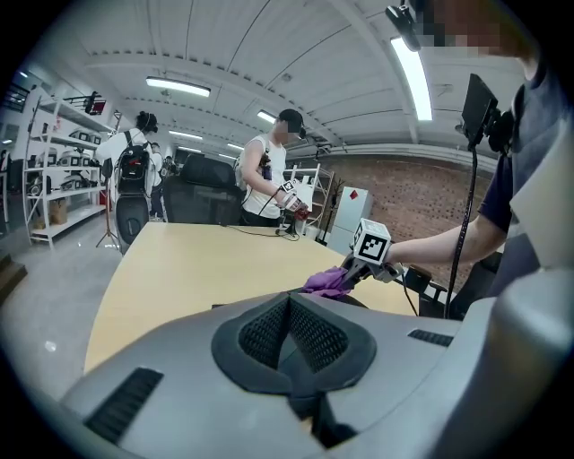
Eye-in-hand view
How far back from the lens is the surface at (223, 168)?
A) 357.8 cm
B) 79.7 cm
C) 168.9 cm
B
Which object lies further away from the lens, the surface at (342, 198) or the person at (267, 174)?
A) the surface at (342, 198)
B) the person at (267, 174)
A
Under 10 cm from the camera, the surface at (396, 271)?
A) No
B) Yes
A
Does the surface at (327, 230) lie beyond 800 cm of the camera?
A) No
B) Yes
A
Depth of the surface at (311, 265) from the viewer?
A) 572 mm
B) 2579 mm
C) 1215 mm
A
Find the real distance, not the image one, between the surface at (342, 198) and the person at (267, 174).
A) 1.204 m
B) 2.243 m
B
